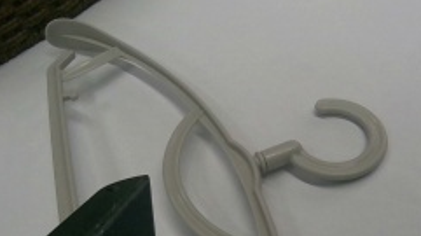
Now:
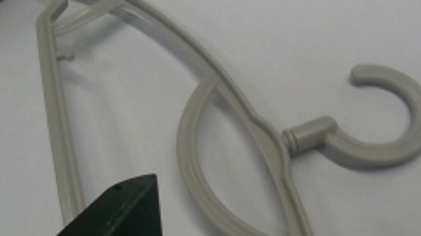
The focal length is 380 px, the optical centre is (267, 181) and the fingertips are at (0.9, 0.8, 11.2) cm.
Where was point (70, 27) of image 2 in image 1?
[76, 73]
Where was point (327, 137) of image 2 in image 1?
[293, 157]
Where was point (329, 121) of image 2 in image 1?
[294, 144]
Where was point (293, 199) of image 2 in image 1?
[262, 208]
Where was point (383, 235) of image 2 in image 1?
out of view
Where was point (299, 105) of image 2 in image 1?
[270, 133]
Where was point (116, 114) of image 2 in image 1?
[111, 145]
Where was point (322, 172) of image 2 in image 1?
[289, 188]
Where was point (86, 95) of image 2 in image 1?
[86, 130]
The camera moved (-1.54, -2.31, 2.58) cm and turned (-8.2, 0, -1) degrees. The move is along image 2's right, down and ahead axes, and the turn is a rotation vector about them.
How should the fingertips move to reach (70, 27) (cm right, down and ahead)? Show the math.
Same point in image 1: (76, 73)
Lens distortion: small, but the shift is too small to rely on once the turn is undone
Depth ≈ 26.4 cm
Right of the camera ≈ -13.8 cm
Down from the camera ≈ -10.8 cm
Offset = (right, down, depth) - fingertips = (-13.8, -10.8, 26.4) - (0.9, 0.8, 11.2) = (-14.7, -11.6, 15.2) cm
Between the fingers? no
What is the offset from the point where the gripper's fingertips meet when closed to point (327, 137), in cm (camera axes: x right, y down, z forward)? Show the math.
Same point in image 1: (293, 157)
Lens distortion: small
Corrected for the turn = (293, 157) rotated by (8.2, 0, 1) degrees = (294, 102)
Shift in y = 102 - 137 = -35 px
Pixels from centre = 102 - 181 = -79 px
Depth = (focal length × move down - pixels from centre × move ahead) / shift = (380 × (-2.31) - (-79) × 2.58) / (-35) = (-877.8 - (-203.82)) / (-35) = -673.98 / (-35) = 19.3 cm
Right of the camera = (x - centre x) × depth / focal length = (327 - 267) × 19.3 / 380 = 3.0 cm
Down from the camera = (y - centre y) × depth / focal length = (137 - 181) × 19.3 / 380 = -2.2 cm
Offset = (right, down, depth) - fingertips = (3.0, -2.2, 19.3) - (0.9, 0.8, 11.2) = (2.1, -3.0, 8.1) cm
Between the fingers? no
